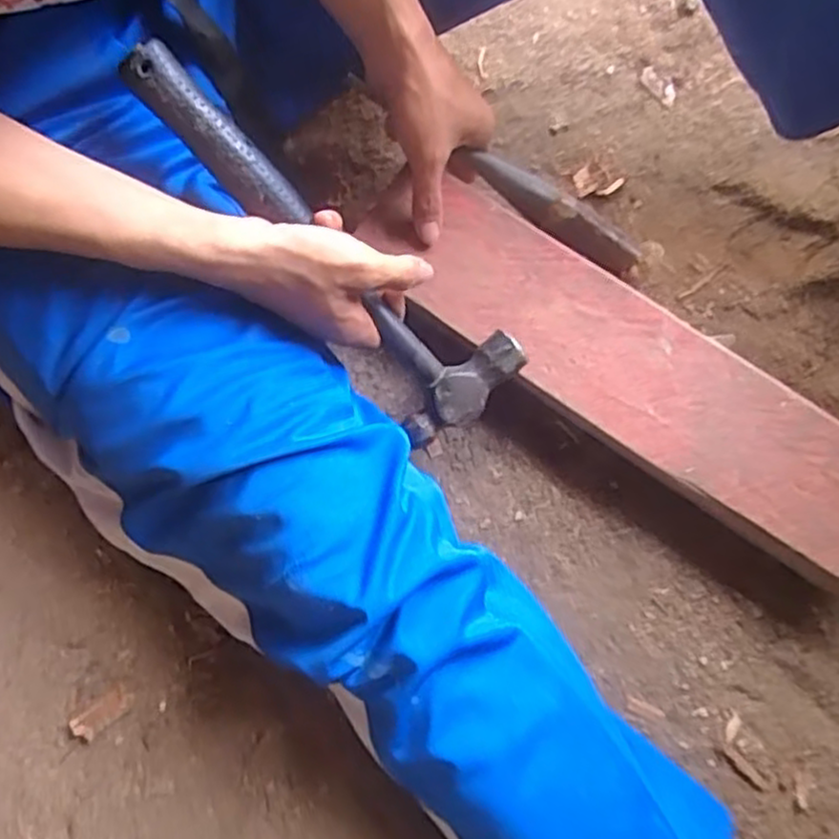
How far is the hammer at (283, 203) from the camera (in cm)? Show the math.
Edge pixels: (154, 39), (463, 427)
Actual size across the view ≈ 31.6 cm
Size in the image = √((463 - 154)² + (427 - 39)²) = 496 px
Focal length ≈ 750 px
Depth = focal length × actual size / size in the image = 750 × 31.6 / 496 = 47.8 cm
